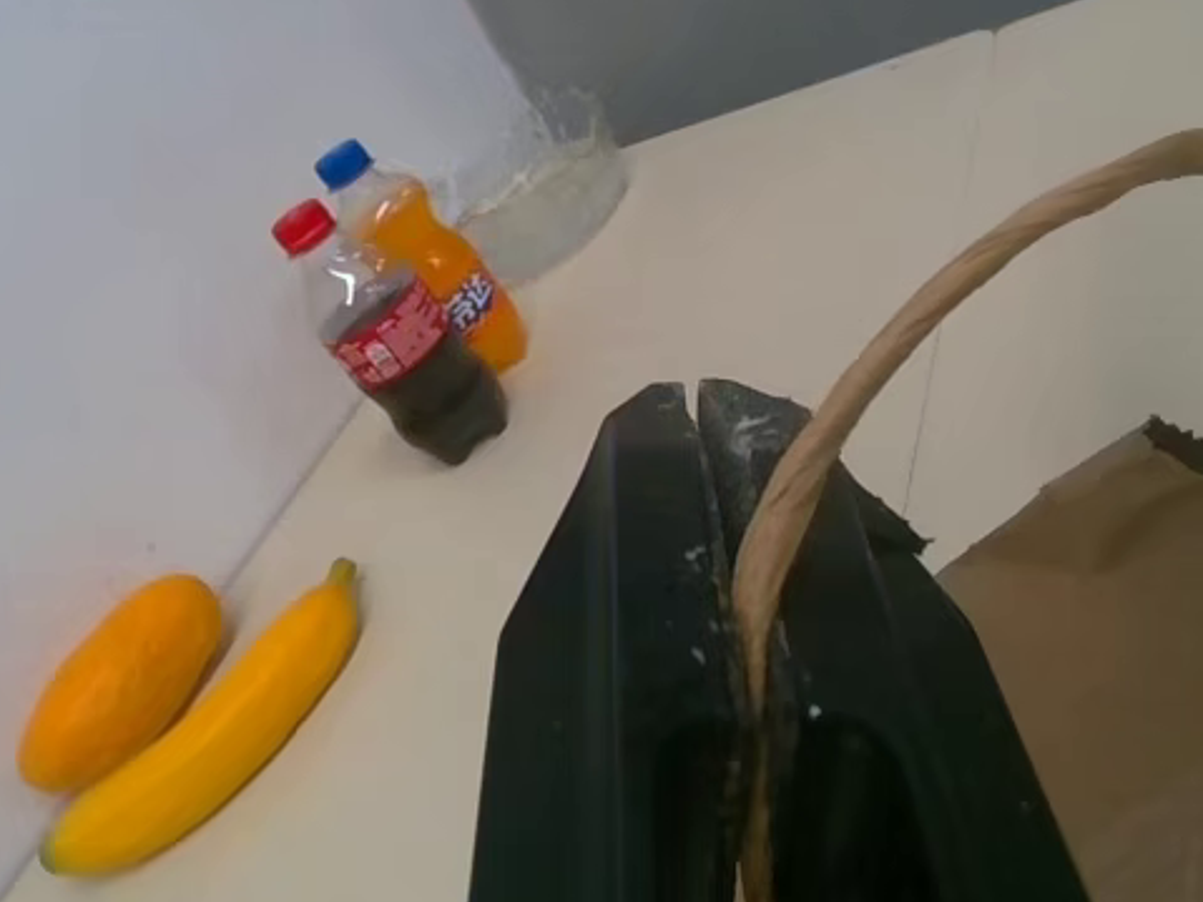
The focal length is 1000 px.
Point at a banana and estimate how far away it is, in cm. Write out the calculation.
Position in the image: (234, 727)
Endpoints: (191, 707), (252, 773)
Size in pixels = √((252 − 191)² + (773 − 707)²) = 90 px
True size ≈ 3.9 cm
Distance from the camera = focal length × true size / size in pixels = 1000 × 3.9 / 90 = 43.3 cm
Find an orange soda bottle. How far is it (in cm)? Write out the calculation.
Position in the image: (385, 207)
Endpoints: (322, 156), (525, 336)
Size in pixels = √((525 − 322)² + (336 − 156)²) = 271 px
True size ≈ 15.5 cm
Distance from the camera = focal length × true size / size in pixels = 1000 × 15.5 / 271 = 57.2 cm
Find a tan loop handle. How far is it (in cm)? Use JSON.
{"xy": [787, 506], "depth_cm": 6.6}
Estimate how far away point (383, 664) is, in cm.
43.9
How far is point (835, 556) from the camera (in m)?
0.066
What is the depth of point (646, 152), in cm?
75.6
